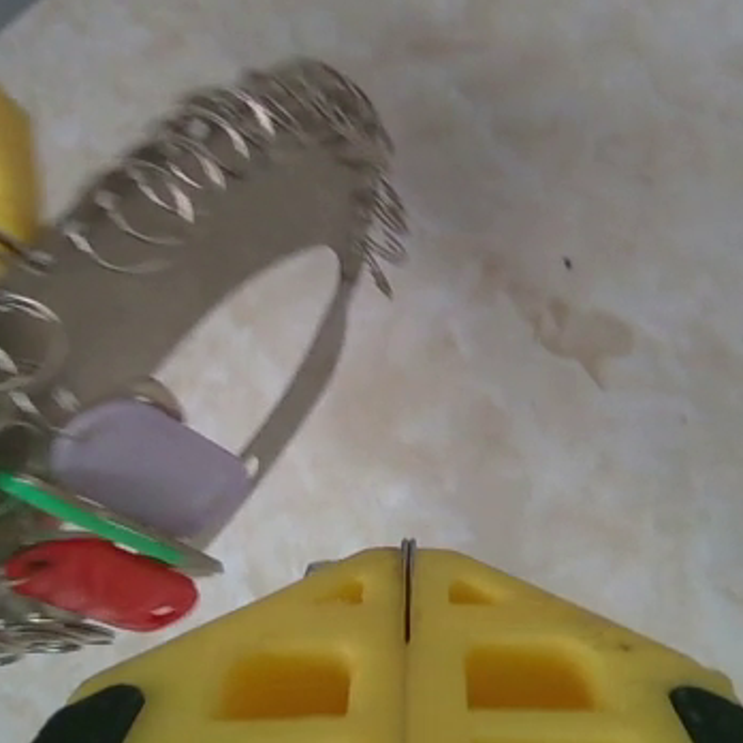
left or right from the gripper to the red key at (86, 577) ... left
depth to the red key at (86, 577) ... 0.166 meters
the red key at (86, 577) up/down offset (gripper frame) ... 0.053 meters down
